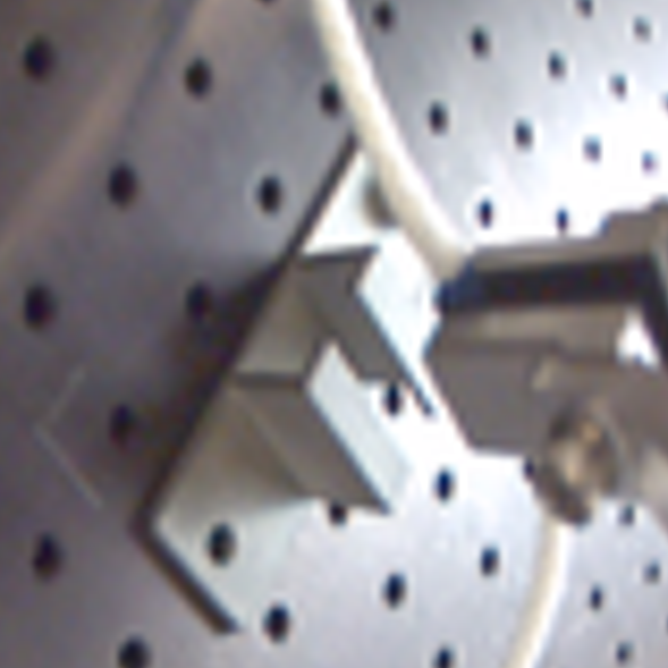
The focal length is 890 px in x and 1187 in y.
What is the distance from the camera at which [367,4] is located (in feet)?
0.677

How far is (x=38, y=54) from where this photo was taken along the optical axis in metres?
0.160

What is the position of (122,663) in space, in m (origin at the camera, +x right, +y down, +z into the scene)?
(-0.042, 0.050, 0.171)

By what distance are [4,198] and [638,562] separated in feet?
0.730

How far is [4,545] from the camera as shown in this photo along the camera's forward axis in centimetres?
14.9

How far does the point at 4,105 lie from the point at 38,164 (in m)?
0.010

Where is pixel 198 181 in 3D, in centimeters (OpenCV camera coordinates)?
(-2.7, -2.3, 17.6)

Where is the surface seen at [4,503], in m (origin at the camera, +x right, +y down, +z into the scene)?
(-0.058, 0.023, 0.149)

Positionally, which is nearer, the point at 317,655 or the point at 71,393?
the point at 71,393

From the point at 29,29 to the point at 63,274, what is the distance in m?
0.035

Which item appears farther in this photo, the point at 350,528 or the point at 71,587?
the point at 350,528

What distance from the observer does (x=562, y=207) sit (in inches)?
10.05

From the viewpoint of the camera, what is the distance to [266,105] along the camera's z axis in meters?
0.187

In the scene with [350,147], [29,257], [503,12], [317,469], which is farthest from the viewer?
[503,12]

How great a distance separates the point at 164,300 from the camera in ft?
0.561

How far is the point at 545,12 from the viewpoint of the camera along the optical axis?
25.1 centimetres

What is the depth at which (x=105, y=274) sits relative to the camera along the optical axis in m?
0.163

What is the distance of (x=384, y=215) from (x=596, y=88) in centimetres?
10.3

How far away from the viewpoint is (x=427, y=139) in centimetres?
21.8

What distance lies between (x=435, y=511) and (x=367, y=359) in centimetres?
4.7

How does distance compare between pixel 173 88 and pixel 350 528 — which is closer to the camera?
pixel 173 88

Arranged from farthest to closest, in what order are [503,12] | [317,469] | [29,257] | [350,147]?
[503,12]
[350,147]
[317,469]
[29,257]

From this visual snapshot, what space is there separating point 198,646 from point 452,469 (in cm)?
7.8
